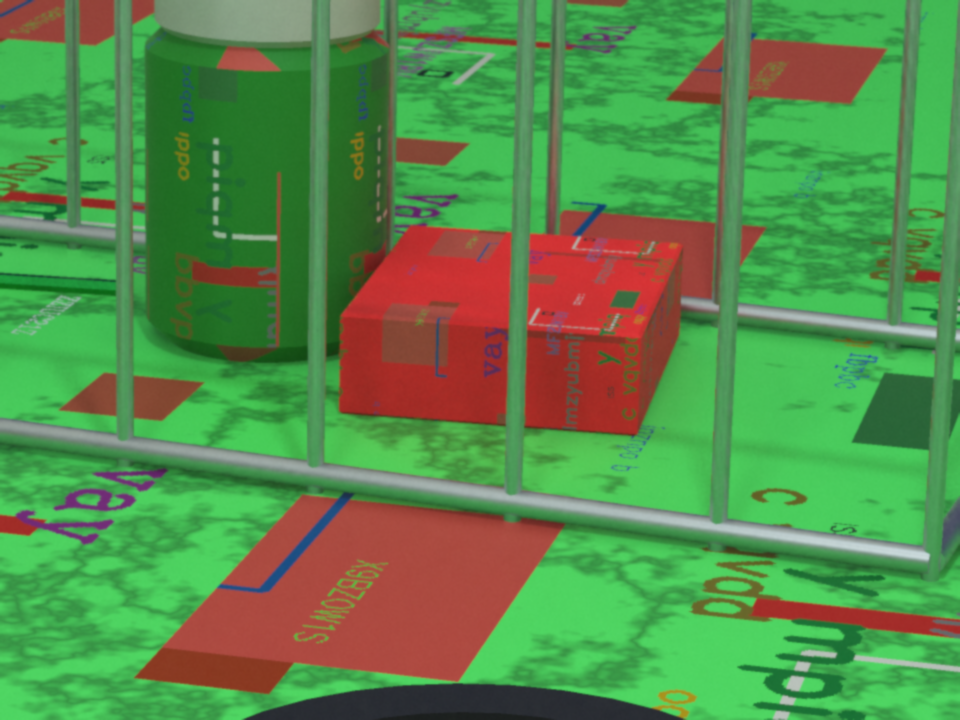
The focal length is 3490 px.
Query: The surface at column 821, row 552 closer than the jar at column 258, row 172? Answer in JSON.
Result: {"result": true}
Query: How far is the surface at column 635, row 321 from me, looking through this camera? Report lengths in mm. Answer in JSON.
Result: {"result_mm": 867}
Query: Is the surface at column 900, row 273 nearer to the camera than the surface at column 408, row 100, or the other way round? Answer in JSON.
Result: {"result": "surface at column 900, row 273"}
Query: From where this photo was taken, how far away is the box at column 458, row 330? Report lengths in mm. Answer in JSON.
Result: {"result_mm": 863}
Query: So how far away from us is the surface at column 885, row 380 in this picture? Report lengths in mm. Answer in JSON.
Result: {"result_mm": 914}
